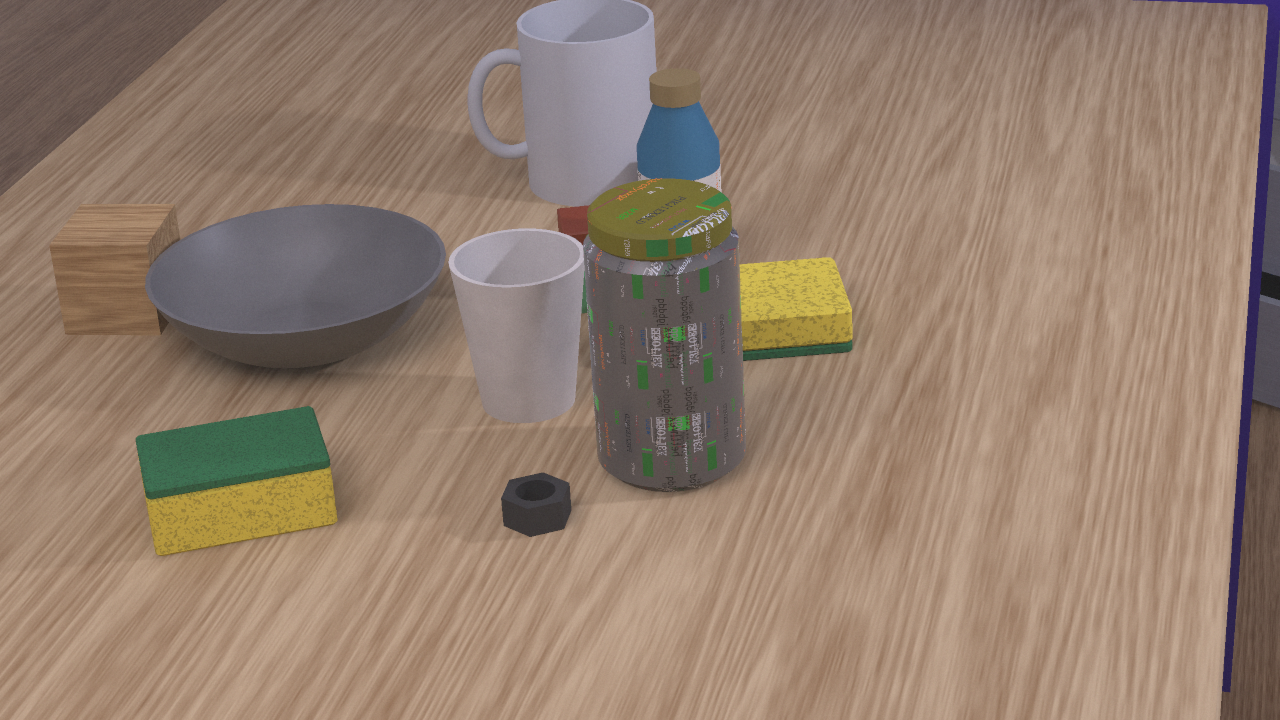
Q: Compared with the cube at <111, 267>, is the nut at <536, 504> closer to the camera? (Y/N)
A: Y.
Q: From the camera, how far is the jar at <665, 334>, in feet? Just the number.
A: 4.0
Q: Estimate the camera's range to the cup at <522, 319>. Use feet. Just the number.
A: 4.3
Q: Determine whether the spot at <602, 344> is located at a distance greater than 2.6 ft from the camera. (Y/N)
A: Y.
